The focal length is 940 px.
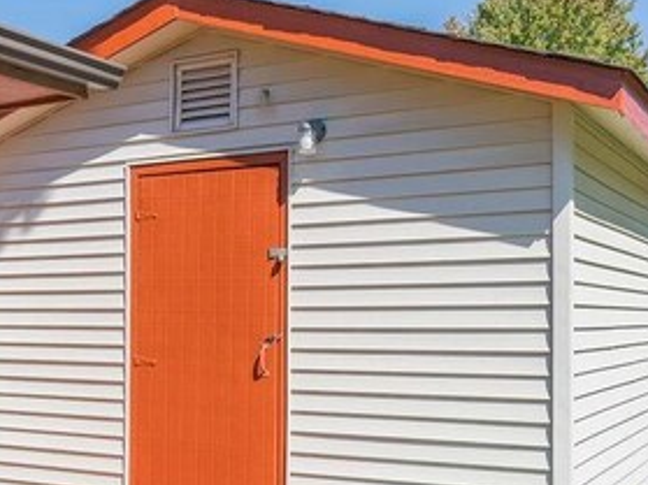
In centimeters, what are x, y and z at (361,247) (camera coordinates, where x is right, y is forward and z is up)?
(18, 496, -3)

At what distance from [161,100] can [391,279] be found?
176cm

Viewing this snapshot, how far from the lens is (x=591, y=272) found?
198 inches

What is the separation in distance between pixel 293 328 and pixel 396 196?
880 millimetres

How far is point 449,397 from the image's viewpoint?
4684 millimetres

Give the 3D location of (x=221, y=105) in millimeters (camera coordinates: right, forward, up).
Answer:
(-582, 5361, 763)

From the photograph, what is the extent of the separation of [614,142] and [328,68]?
66.3 inches

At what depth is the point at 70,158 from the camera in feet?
18.8

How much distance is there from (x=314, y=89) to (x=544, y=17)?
14.8 metres

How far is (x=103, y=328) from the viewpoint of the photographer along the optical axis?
218 inches

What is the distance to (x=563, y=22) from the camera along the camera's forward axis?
1904 cm

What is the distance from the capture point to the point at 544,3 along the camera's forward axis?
1915 cm

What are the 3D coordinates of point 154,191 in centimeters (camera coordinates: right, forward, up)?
(-99, 546, 30)

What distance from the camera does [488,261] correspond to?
467 cm

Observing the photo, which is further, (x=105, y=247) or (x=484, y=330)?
(x=105, y=247)

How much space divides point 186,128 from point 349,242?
1194 mm

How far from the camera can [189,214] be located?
5.35 metres

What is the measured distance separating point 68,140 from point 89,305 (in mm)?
1026

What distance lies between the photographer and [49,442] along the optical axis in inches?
223
